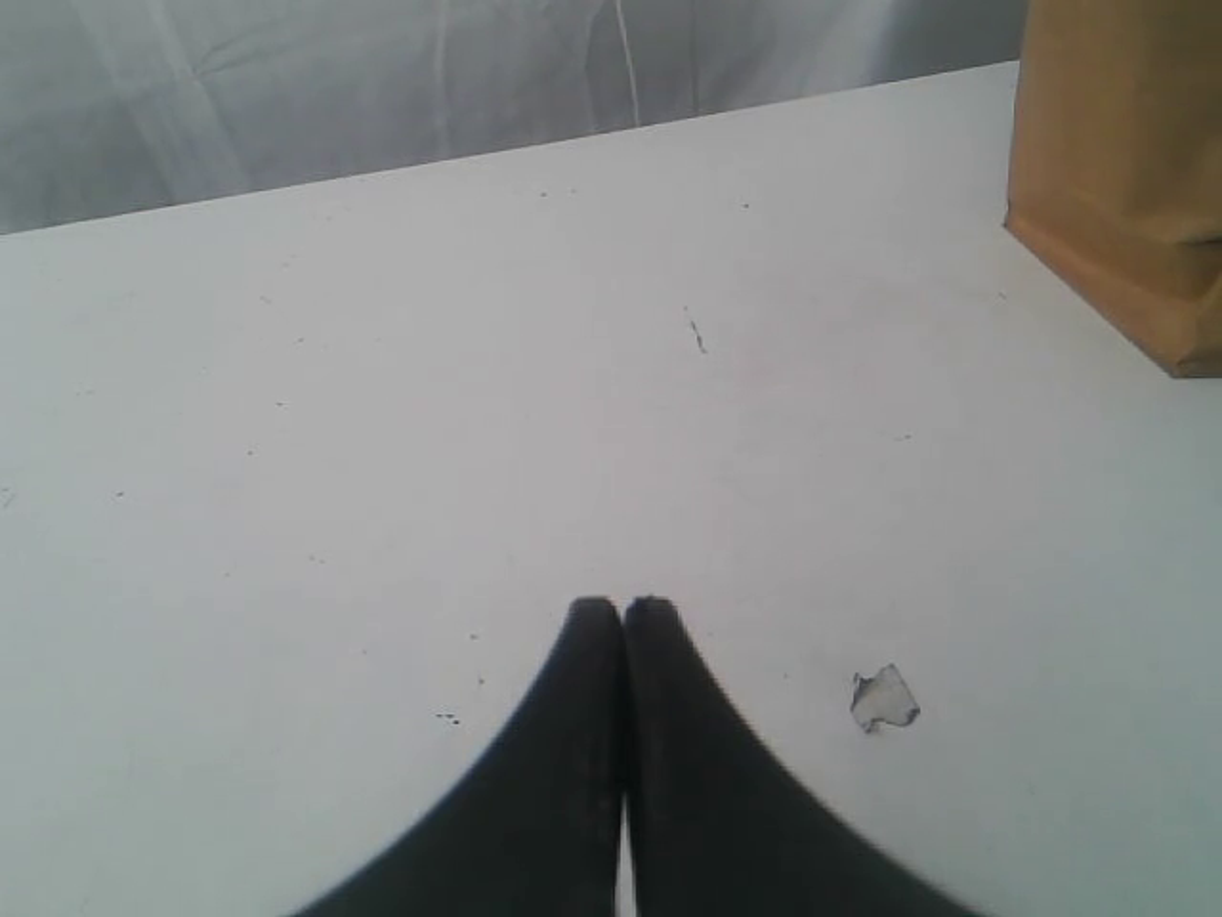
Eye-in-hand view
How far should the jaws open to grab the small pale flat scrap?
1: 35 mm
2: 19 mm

2

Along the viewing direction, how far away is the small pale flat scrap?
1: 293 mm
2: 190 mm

1

